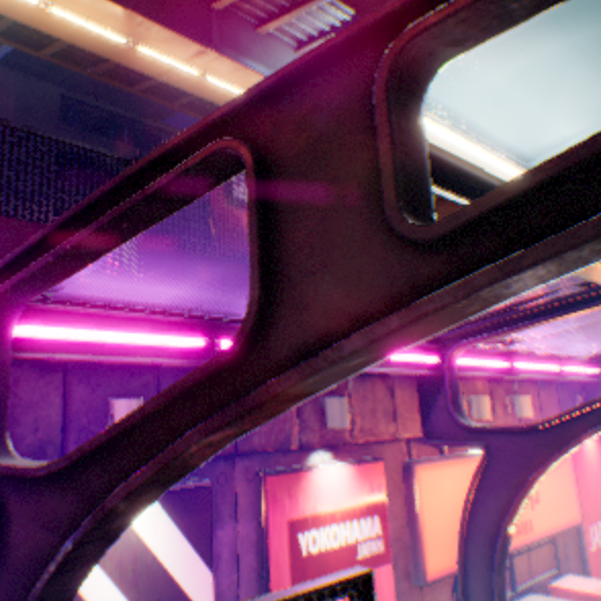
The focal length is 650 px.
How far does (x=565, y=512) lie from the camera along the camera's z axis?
49.8ft

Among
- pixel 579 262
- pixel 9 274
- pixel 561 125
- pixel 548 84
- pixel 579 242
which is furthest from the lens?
pixel 561 125

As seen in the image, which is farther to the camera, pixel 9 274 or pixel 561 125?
pixel 561 125

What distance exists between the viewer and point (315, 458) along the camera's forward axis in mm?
9191

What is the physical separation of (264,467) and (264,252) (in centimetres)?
589

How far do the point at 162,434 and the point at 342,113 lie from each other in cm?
171

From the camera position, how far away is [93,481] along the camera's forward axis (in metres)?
3.47

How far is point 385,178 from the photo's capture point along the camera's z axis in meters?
2.49

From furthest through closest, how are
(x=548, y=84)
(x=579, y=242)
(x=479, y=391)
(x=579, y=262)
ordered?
(x=548, y=84), (x=479, y=391), (x=579, y=262), (x=579, y=242)

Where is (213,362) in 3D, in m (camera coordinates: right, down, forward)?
(-0.40, 0.26, 2.92)

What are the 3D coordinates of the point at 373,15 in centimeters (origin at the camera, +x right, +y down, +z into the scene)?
(27, -113, 256)

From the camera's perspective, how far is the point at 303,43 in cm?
1855

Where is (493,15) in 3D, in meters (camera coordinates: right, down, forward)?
(0.68, -1.04, 2.43)

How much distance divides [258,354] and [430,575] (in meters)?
8.71

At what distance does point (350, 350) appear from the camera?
8.28 ft

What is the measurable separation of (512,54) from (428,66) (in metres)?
16.5

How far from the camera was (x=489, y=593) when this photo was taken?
9577mm

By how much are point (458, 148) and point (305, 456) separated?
6.44 metres

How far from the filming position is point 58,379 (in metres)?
6.01

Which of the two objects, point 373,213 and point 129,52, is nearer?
point 373,213

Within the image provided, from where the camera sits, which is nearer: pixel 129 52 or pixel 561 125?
pixel 129 52

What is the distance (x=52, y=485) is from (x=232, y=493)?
430 centimetres

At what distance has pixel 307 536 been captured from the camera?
28.2 feet
